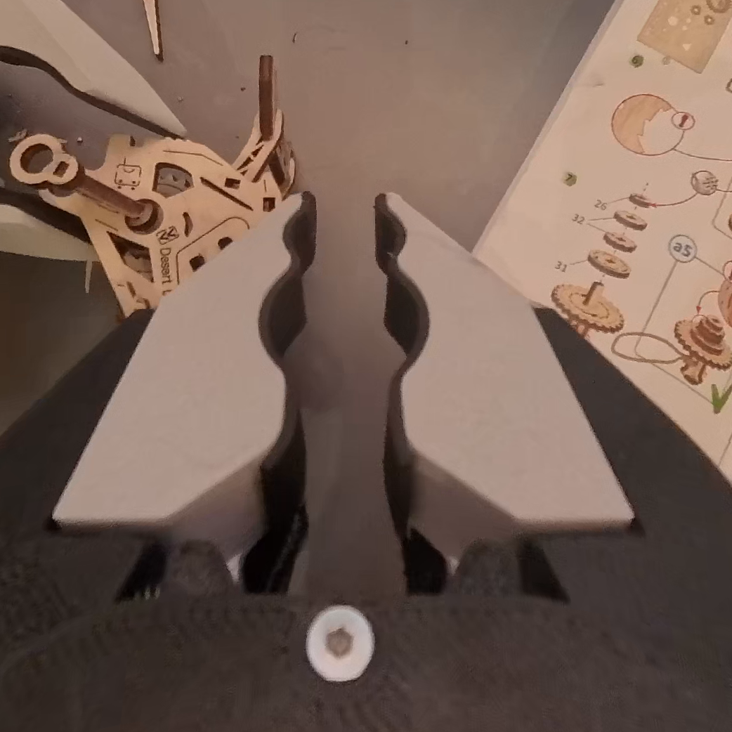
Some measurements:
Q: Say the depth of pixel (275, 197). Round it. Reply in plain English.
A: The camera is 14 centimeters from pixel (275, 197).
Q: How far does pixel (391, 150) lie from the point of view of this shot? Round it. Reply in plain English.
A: 19 centimeters or so.
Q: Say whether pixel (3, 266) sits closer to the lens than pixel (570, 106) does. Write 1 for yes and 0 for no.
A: 0
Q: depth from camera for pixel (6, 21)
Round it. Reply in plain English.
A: Close to 11 centimeters.
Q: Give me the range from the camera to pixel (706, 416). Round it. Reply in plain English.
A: Pixel (706, 416) sits about 16 centimeters away.
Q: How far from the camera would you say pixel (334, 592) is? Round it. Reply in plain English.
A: Depth: 17 centimeters.
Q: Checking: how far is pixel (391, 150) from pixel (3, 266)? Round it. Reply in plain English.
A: Roughly 15 centimeters.
